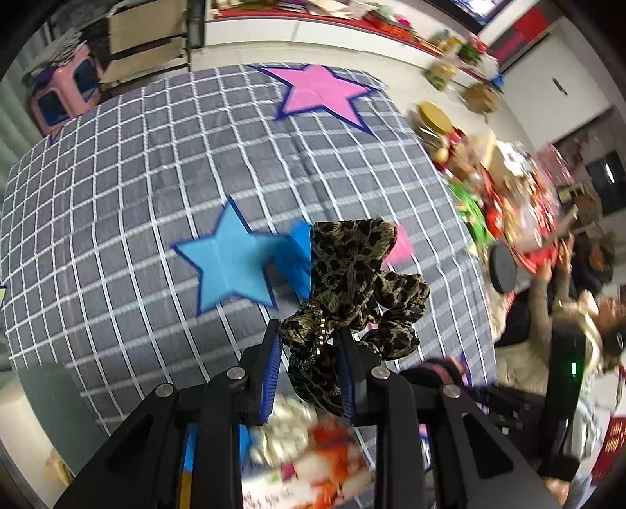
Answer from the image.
**Check: the grey white-checked bedspread near (156,196) nearer than 4 in to camera? Reply YES or NO.**
NO

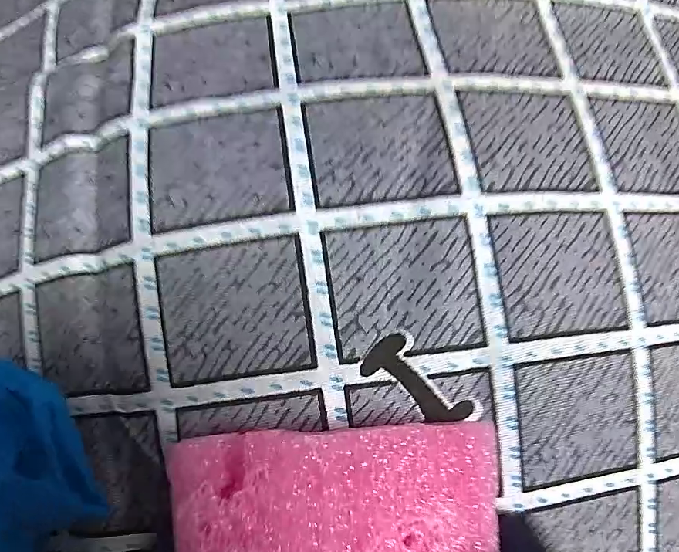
**Check: the grey checked cloth near (420,187) nearer than 7 in to camera? Reply YES or NO.**
YES

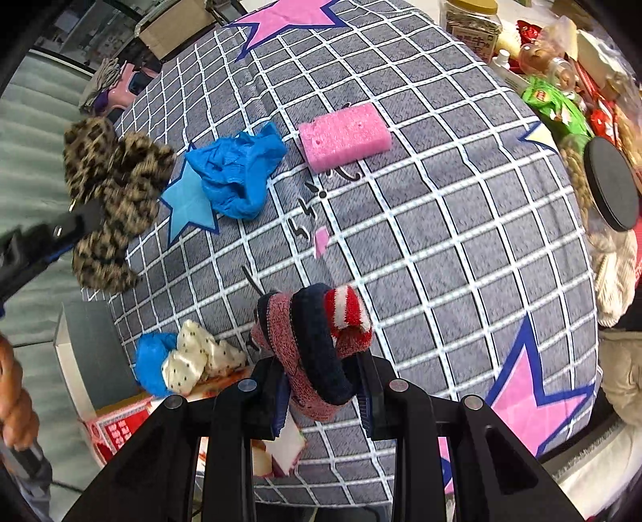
**Check: the crumpled bright-blue plastic bag near (236,177) nearer than 20 in to camera? Reply YES or NO.**
YES

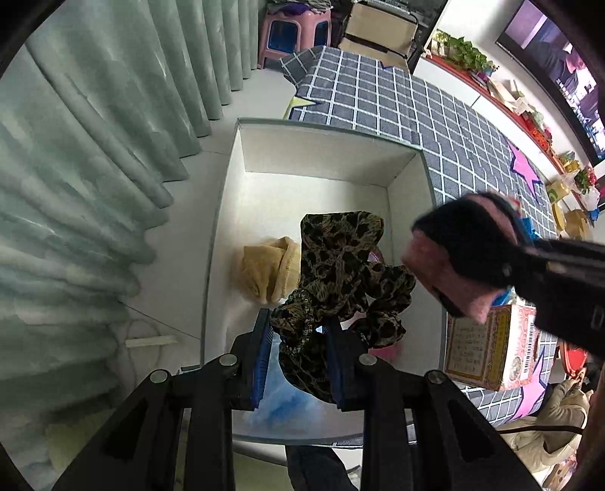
**Check: the white open box near (313,150) nearer than 13 in to camera? Reply YES or NO.**
YES

